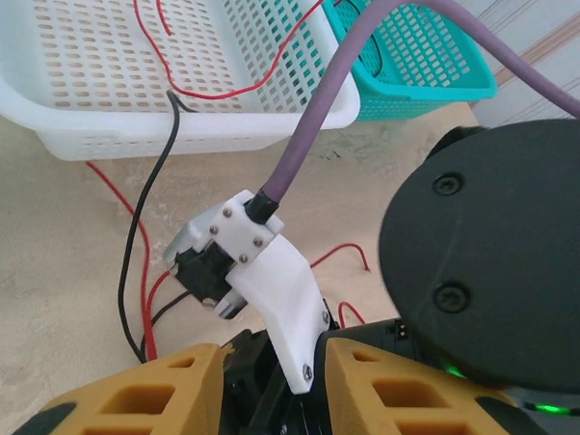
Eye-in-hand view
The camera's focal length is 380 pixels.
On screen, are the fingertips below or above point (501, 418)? above
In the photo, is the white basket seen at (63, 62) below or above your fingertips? above
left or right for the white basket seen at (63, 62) left
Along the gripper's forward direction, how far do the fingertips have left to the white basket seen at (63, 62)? 26.0cm
